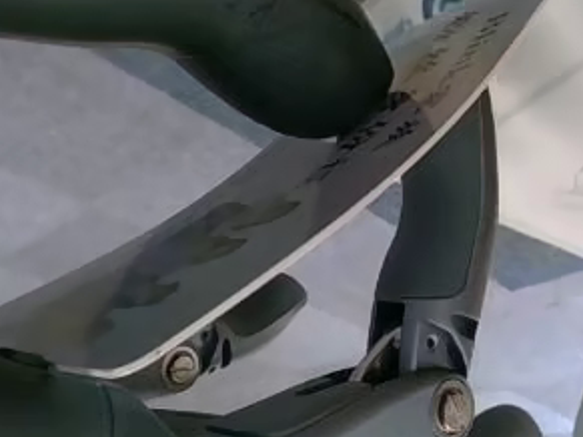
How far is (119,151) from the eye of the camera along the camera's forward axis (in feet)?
5.910

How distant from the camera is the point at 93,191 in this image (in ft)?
6.448

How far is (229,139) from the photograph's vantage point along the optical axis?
169.8cm

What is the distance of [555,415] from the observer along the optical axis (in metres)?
2.982

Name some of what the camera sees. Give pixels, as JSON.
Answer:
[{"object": "ID card", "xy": [335, 165]}]

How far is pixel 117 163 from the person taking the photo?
1.845 metres

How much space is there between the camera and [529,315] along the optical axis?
7.374ft

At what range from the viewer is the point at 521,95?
0.176m
